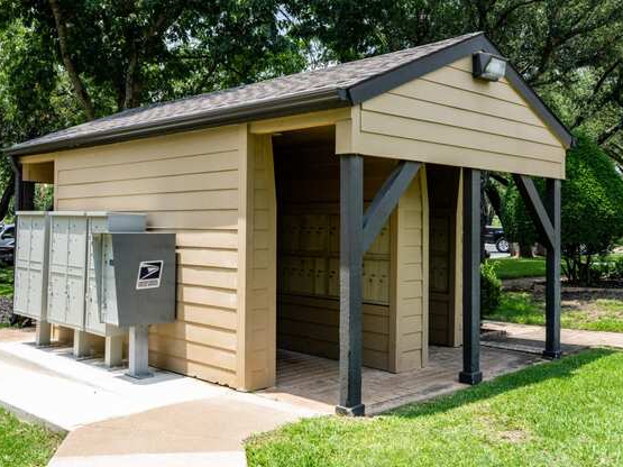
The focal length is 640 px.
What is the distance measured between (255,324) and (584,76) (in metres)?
15.4

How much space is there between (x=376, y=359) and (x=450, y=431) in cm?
222

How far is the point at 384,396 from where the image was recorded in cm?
554

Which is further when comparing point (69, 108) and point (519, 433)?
point (69, 108)

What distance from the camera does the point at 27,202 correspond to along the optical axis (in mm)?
9118

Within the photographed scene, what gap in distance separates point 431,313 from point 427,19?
24.9ft

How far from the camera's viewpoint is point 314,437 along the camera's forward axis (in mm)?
4238

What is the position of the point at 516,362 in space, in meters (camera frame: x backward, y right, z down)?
(-7.04, 2.27, 1.42)

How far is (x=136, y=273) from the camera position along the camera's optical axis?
5904 millimetres

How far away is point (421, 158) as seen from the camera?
5.47m

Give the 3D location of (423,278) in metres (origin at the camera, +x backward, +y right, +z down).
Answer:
(-6.73, 1.19, 0.48)

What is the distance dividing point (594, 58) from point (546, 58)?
1591 mm

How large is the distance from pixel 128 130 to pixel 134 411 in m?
2.95

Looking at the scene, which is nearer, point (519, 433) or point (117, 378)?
point (519, 433)

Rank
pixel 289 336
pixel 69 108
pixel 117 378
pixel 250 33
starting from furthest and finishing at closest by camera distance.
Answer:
pixel 69 108
pixel 250 33
pixel 289 336
pixel 117 378

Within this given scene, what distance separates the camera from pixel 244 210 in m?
5.56

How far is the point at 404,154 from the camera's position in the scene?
17.4 ft

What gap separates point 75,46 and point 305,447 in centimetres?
1125

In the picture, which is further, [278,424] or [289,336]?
[289,336]

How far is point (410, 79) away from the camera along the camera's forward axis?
5.30 m

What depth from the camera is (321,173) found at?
23.9 ft

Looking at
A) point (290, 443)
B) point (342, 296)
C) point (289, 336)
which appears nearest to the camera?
point (290, 443)

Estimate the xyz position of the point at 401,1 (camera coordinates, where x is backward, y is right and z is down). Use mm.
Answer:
(-12627, 1779, -4591)
